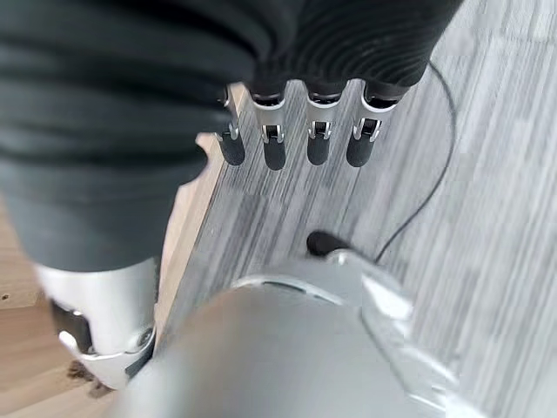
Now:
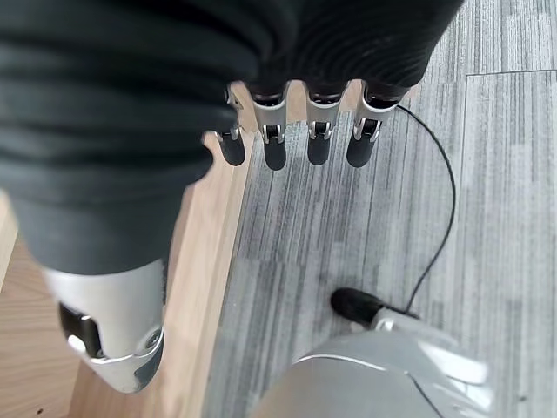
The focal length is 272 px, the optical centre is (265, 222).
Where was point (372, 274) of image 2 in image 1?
[350, 224]
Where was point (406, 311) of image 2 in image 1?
[375, 262]
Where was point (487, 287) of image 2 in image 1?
[453, 251]
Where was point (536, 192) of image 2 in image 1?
[525, 171]
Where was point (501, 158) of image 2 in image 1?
[503, 130]
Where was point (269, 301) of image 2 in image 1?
[246, 234]
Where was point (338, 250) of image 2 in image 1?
[323, 195]
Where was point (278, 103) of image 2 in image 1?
on the gripper
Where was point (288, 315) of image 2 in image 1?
[262, 249]
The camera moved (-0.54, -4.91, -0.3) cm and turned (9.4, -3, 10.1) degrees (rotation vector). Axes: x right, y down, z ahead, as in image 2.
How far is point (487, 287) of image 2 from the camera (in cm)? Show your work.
Match in image 1: (453, 251)
Lens distortion: small
Corrected for the turn = (453, 251) rotated by (-9.4, 3, -10.1) degrees = (486, 262)
Shift in y = 262 - 287 = -25 px
Pixels from centre = 262 - 222 = 40 px
Depth = (focal length · move down - pixels from centre · move ahead) / shift = (272 · (-4.91) - 40 · (-0.3)) / (-25) = (-1335.52 - (-12)) / (-25) = -1323.52 / (-25) = 52.9 cm
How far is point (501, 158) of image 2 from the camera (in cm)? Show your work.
Match in image 1: (503, 130)
Lens distortion: small
Corrected for the turn = (503, 130) rotated by (-9.4, 3, -10.1) degrees = (499, 134)
Shift in y = 134 - 158 = -24 px
Pixels from centre = 134 - 222 = -88 px
Depth = (focal length · move down - pixels from centre · move ahead) / shift = (272 · (-4.91) - (-88) · (-0.3)) / (-24) = (-1335.52 - 26.4) / (-24) = -1361.92 / (-24) = 56.7 cm
